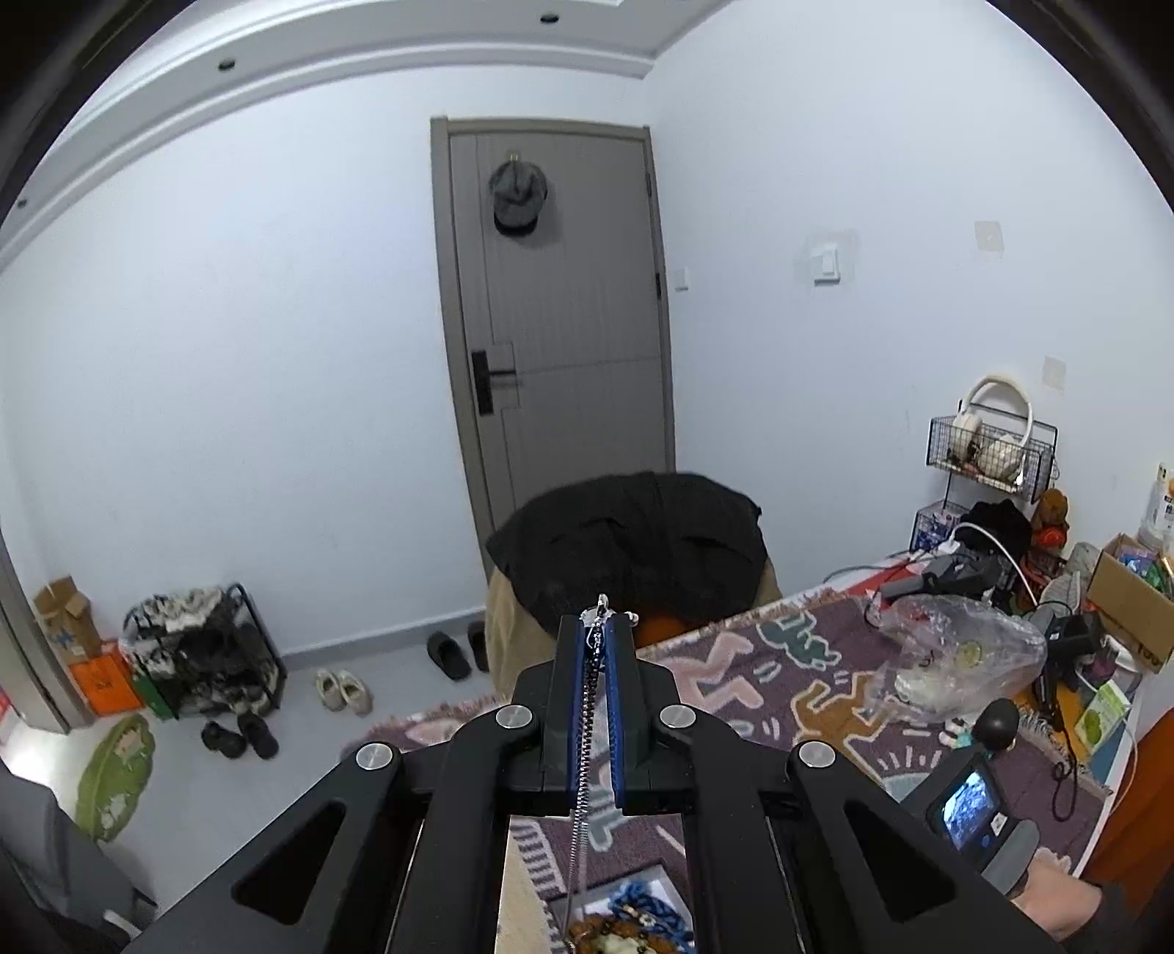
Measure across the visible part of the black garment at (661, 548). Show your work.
Physical size ≈ 47.0 cm
Opposite edges: (493, 560), (763, 542)
Size in pixels = √((763 − 493)² + (560 − 542)²) = 271 px
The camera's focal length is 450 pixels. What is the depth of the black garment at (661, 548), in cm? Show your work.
Distance = focal length × physical size / size in pixels = 450 × 47.0 / 271 = 78.0 cm
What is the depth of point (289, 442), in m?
1.328
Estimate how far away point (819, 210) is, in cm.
88.0
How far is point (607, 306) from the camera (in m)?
1.606
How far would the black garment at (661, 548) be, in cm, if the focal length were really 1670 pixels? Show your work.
Distance = focal length × physical size / size in pixels = 1670 × 47.0 / 271 = 289.6 cm
